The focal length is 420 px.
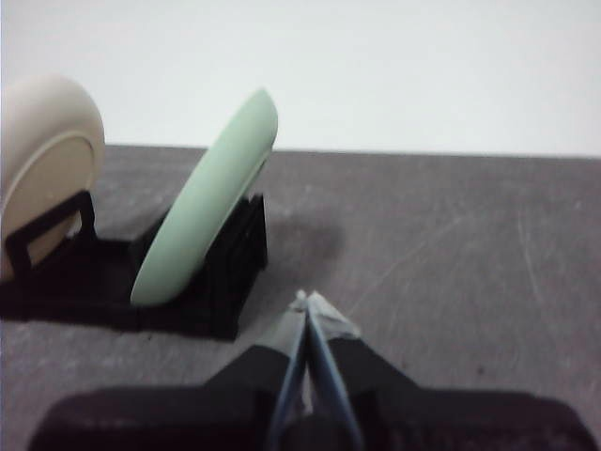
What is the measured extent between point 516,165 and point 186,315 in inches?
23.33

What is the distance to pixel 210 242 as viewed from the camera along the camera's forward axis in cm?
28.7

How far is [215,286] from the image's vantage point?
312 mm

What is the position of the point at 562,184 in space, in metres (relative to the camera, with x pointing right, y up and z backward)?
(0.365, 0.057, -0.611)

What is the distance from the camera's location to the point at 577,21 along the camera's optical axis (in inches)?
25.31

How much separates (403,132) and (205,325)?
21.55 inches

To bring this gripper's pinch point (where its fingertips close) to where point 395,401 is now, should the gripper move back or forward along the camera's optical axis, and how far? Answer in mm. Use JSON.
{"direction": "back", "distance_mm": 78}

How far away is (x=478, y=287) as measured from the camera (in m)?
0.390

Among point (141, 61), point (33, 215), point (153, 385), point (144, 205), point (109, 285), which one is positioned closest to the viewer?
point (153, 385)

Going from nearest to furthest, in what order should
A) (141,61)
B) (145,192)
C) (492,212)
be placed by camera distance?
(492,212)
(145,192)
(141,61)

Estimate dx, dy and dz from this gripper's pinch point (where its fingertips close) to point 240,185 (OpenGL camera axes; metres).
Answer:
(-0.044, 0.051, -0.146)

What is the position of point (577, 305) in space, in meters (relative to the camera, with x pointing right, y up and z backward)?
(0.231, -0.070, -0.364)

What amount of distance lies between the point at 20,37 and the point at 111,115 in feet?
0.664

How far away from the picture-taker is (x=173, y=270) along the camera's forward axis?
0.883ft

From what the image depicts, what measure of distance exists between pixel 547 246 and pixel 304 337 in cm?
42.8

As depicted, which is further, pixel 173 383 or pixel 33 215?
pixel 33 215

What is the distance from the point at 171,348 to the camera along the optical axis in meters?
0.325

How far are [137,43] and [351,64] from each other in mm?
376

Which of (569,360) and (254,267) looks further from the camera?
(254,267)

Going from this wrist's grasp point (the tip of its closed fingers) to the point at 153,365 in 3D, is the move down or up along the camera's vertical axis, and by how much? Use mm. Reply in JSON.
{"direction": "down", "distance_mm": 77}

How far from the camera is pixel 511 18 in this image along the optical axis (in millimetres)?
653

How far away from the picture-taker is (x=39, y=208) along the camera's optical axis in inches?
14.01

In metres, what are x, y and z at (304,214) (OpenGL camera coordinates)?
(-0.004, 0.012, -0.535)

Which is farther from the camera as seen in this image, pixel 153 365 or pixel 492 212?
pixel 492 212

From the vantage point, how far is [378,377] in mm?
84

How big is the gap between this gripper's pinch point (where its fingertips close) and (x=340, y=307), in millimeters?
239

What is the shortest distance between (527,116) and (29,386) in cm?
75.7
